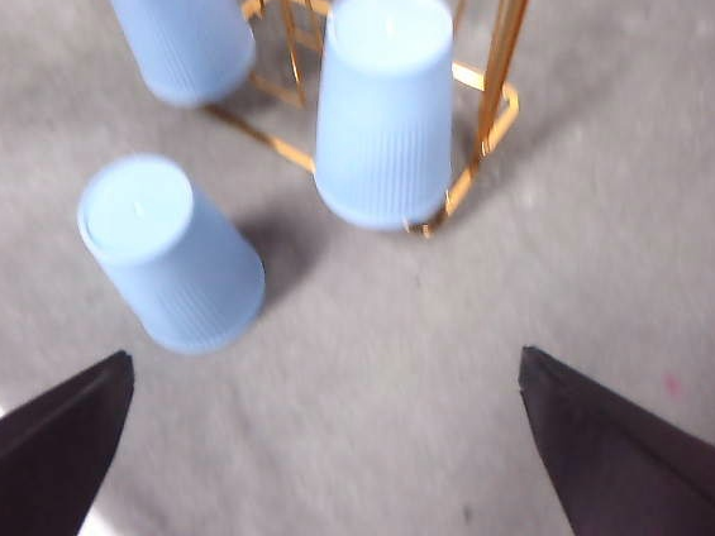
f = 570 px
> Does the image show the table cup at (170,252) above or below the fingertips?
Above.
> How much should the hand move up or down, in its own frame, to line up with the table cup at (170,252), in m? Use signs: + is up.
-0.034
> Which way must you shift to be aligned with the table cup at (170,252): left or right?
left
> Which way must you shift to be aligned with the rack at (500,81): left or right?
right
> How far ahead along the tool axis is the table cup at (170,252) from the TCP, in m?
0.142
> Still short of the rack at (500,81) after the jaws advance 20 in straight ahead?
No.
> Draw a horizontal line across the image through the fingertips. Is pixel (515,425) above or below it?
Below.
